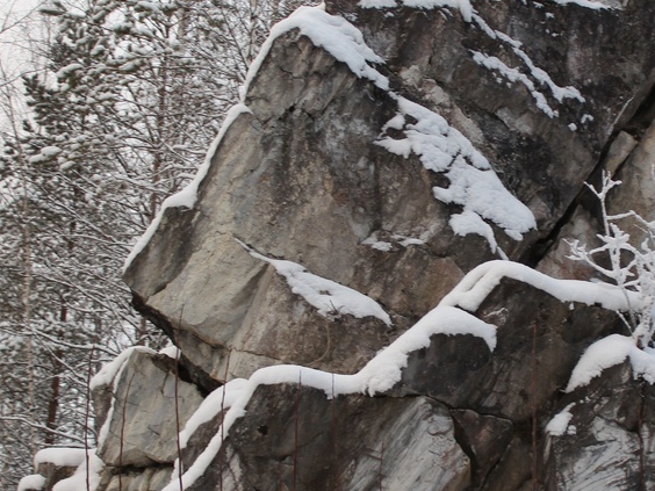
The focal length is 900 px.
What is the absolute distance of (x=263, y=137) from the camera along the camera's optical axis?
7.48m

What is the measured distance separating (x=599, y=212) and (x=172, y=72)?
747cm

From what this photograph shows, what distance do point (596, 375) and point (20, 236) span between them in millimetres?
11922

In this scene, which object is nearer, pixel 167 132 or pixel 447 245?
pixel 447 245

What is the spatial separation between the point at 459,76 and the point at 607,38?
151cm

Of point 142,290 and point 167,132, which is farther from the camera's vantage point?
point 167,132

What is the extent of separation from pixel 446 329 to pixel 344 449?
881mm

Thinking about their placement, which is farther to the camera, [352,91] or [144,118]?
[144,118]

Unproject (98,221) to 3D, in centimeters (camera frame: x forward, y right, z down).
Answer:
(1381, -327, -35)

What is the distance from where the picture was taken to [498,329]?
5172 millimetres

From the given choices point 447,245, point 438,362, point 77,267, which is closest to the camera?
point 438,362

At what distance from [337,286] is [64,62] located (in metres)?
9.83

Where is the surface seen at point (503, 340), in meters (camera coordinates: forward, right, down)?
(5.16, 1.02, 0.55)

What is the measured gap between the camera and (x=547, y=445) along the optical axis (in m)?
4.87

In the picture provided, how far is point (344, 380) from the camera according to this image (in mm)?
5095

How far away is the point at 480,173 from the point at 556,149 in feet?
2.74

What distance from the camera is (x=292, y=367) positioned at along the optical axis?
198 inches

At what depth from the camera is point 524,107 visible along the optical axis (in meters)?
7.80

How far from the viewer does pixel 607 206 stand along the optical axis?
789cm

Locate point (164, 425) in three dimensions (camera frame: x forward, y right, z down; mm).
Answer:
(7056, -1207, 1359)

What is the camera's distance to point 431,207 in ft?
23.8

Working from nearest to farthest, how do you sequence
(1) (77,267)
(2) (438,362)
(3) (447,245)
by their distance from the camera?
(2) (438,362) < (3) (447,245) < (1) (77,267)

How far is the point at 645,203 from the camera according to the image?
7830 mm
